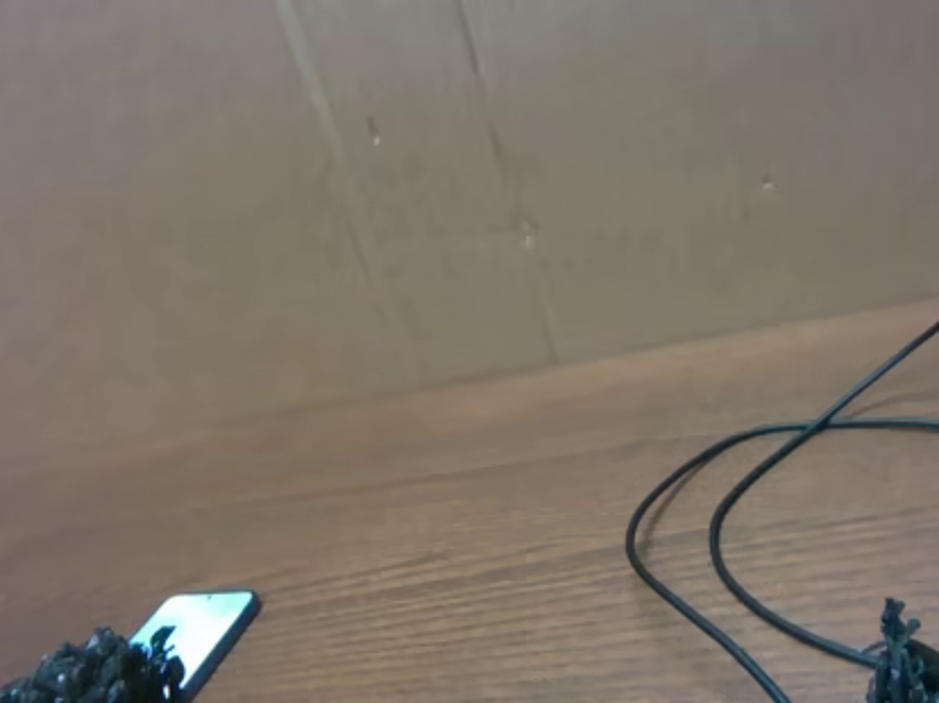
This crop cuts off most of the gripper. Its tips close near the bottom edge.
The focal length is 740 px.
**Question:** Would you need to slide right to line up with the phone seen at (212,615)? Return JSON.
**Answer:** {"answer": false}

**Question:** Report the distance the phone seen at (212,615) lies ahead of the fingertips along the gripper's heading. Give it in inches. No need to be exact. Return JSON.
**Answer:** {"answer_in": 11}

